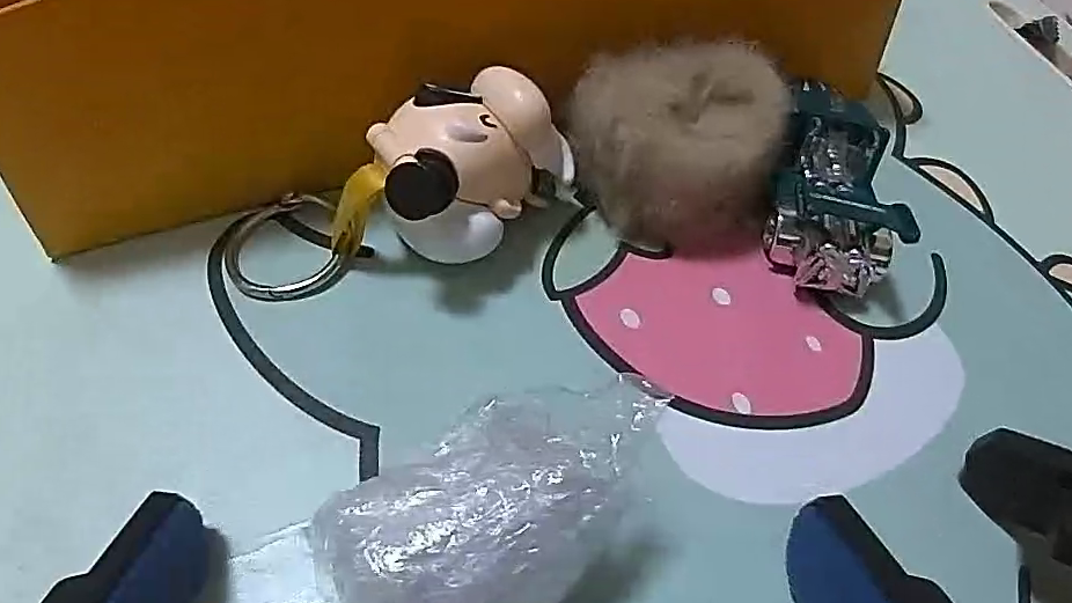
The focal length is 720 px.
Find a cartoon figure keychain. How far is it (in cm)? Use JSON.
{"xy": [469, 174], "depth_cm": 13.3}
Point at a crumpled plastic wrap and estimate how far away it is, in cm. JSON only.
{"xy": [486, 535], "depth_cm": 8.6}
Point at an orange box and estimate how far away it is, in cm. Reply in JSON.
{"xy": [452, 35], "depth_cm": 14.1}
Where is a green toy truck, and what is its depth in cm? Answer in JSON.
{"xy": [834, 197], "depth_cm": 13.8}
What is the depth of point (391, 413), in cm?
13.0
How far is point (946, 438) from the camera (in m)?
0.124
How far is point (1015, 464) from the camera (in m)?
0.102
